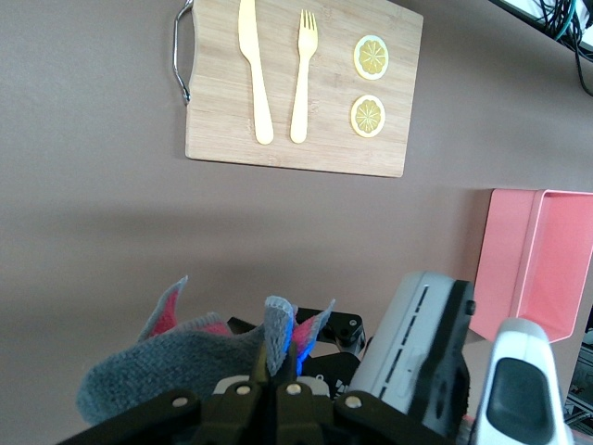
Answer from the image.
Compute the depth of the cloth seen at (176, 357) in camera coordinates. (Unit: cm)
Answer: I'd estimate 15.3 centimetres.
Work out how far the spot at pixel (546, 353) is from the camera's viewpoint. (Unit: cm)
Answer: That's 18.6 centimetres.
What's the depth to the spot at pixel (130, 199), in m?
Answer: Maybe 0.404 metres.
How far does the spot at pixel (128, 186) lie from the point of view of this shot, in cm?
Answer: Depth: 40.1 centimetres.
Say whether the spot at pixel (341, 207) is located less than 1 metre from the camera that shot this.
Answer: yes
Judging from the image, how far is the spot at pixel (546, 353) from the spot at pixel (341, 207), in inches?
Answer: The distance is about 15.1 inches.
